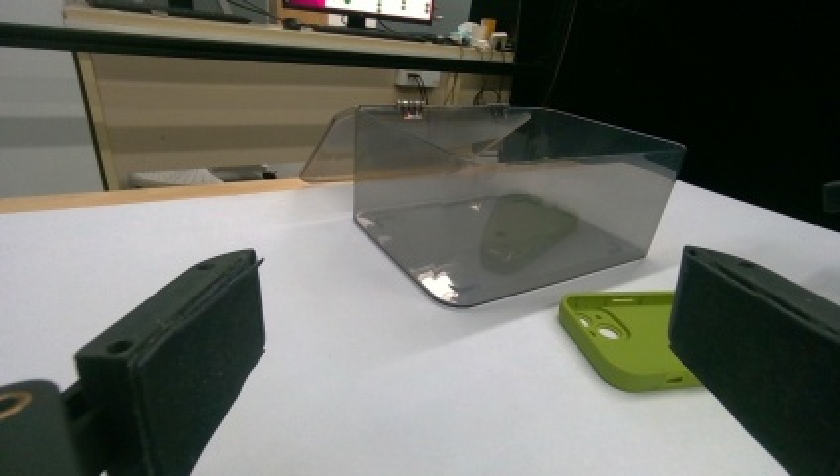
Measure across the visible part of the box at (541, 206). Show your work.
True size: about 25.5 cm
Opposite edges: (353, 206), (664, 206)
Size in pixels = 664 - 353 = 311 px
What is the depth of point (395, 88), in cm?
157.3
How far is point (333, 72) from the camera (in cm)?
143.1
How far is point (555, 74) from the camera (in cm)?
145.9
